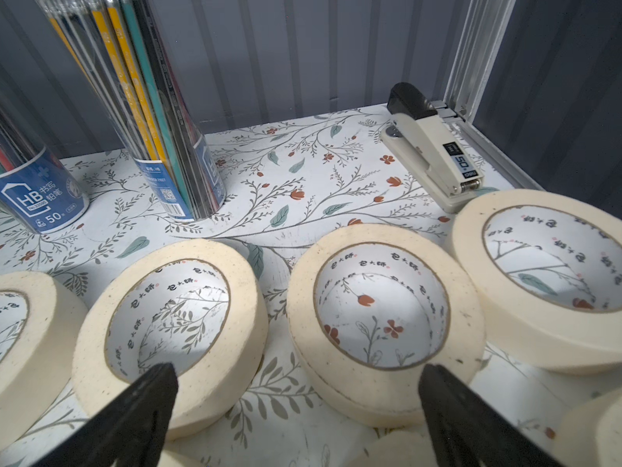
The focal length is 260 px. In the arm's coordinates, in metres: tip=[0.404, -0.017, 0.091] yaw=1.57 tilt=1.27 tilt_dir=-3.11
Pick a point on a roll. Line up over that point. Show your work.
Roll: pixel (9, 325)
Where the gripper would land: (315, 431)
Offset right in the image ~ -0.256 m
Offset up in the image ~ 0.071 m
Image right, in the arm's axes = (cos(yaw), sin(yaw)) = (cos(1.57), sin(1.57)) = (0.001, 1.000)
Image up, in the arm's axes = (-sin(yaw), cos(yaw)) = (-1.000, 0.001)
Move = offset right * image right + offset up * image up = -0.256 * (0.001, 1.000) + 0.071 * (-1.000, 0.001) = (-0.071, -0.256) m
Target = tip + move = (0.404, -0.017) + (-0.071, -0.256) = (0.333, -0.273) m
Length of the move = sqrt((-0.071)**2 + (-0.256)**2) = 0.266 m
Lined up before the move (within 0.02 m)? 0.266 >= 0.02, so no
